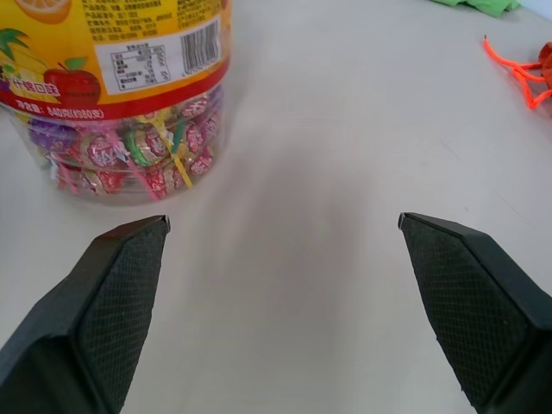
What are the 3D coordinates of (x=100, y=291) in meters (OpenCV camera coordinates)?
(-0.031, 0.016, 0.062)

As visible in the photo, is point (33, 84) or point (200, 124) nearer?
point (33, 84)

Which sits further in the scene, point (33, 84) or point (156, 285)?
point (33, 84)

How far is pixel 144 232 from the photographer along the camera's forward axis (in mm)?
85

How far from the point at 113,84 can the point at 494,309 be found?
0.519 feet

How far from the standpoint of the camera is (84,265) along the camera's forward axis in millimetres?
68

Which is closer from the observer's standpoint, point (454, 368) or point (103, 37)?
point (454, 368)

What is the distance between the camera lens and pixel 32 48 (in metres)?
0.128

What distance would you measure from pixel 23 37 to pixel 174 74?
0.193 ft

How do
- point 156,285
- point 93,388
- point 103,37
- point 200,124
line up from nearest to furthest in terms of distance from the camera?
point 93,388, point 156,285, point 103,37, point 200,124

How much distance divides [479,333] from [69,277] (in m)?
0.082

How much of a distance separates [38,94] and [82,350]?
5.17 inches

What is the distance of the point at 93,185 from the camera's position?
0.680 feet

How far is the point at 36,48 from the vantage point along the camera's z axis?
0.420 feet

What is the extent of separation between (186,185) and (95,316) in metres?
0.176

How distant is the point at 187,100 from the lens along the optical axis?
18.0 centimetres

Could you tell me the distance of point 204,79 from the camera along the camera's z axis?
0.178 meters

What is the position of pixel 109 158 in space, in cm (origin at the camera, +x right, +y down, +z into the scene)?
(-9.0, -2.6, 19.1)

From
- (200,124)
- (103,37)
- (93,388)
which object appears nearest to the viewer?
(93,388)

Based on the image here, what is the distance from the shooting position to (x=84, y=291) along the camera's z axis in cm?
6.1

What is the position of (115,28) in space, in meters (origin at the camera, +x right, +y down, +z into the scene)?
(-0.060, -0.069, 0.131)

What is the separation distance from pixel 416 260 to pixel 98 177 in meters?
0.182

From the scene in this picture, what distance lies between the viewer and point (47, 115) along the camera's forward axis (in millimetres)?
154
